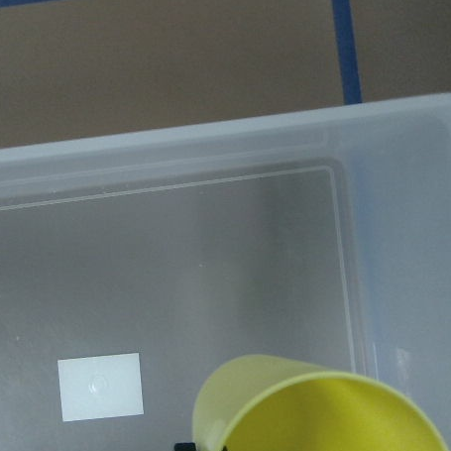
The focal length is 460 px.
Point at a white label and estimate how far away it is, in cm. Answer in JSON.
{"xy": [100, 387], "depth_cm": 25.8}
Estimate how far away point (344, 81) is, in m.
0.258
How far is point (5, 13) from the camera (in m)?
0.250
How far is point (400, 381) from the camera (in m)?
0.251
